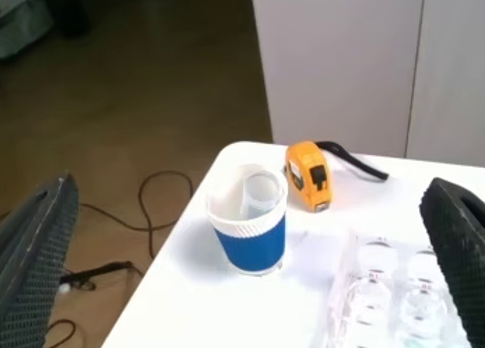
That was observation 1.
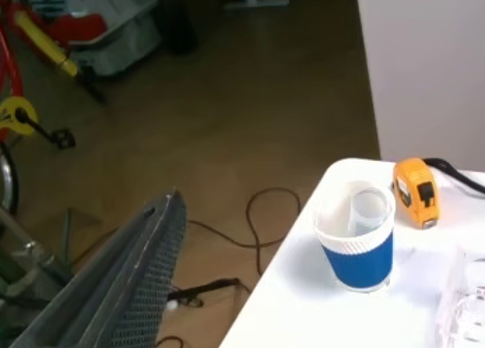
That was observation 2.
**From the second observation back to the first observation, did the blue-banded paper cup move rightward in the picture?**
no

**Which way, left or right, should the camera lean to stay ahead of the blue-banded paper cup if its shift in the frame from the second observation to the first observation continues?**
left

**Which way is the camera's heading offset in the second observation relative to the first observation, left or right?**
left

